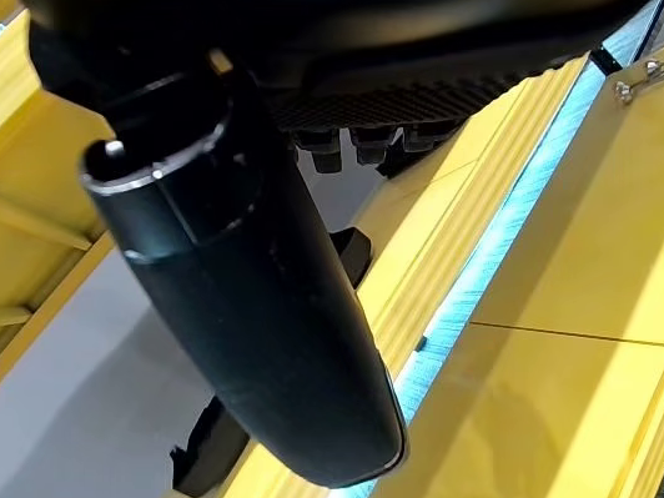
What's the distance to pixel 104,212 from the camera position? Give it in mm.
58mm from the camera.

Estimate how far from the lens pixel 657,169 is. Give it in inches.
Maybe 27.0in.

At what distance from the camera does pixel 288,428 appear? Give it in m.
About 0.076m from the camera.

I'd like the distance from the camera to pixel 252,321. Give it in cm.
Pixel 252,321 sits about 6.4cm away.

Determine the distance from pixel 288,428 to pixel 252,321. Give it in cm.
roughly 2.8cm

